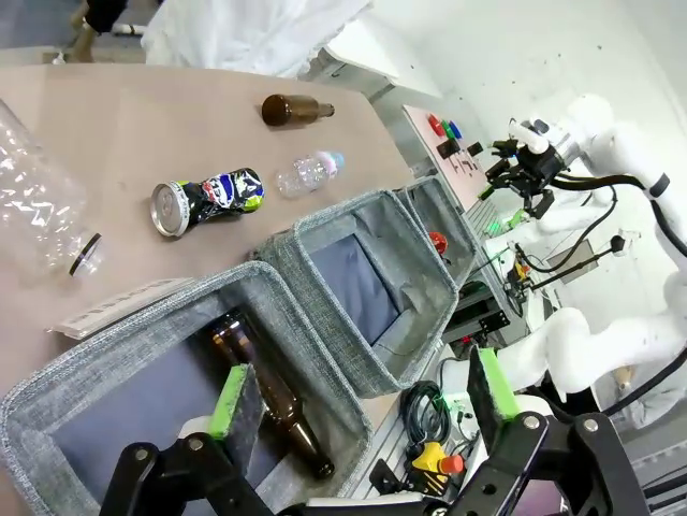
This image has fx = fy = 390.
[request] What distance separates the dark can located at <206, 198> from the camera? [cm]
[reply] 38 cm.
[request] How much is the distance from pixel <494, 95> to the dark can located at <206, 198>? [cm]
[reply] 320 cm.
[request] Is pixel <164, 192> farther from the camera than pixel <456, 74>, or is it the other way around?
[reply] Pixel <456, 74>.
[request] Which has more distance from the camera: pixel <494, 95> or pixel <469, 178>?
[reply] Pixel <494, 95>.
